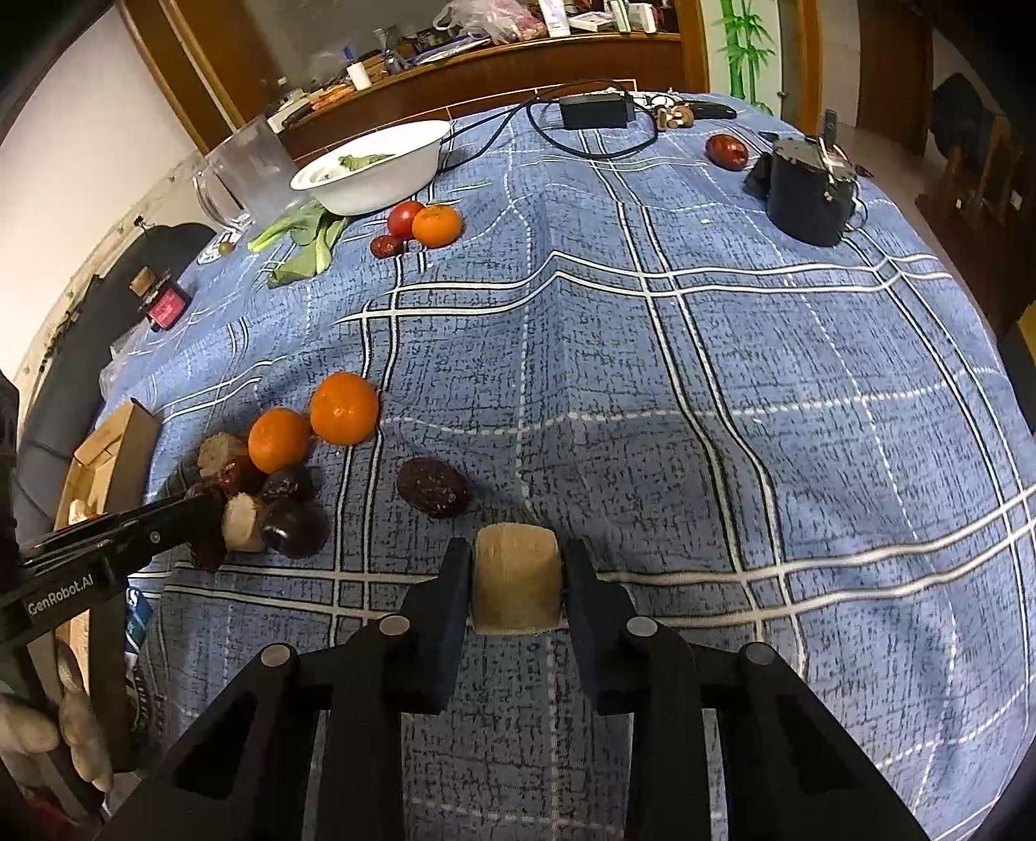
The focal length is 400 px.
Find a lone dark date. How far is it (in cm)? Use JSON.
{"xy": [432, 486], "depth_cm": 14.1}
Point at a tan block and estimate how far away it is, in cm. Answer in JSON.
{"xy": [516, 577], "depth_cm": 10.5}
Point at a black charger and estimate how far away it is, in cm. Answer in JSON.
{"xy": [596, 109], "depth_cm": 28.8}
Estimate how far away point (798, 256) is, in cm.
16.5
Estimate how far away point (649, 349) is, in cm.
16.0
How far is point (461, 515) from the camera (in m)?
0.145
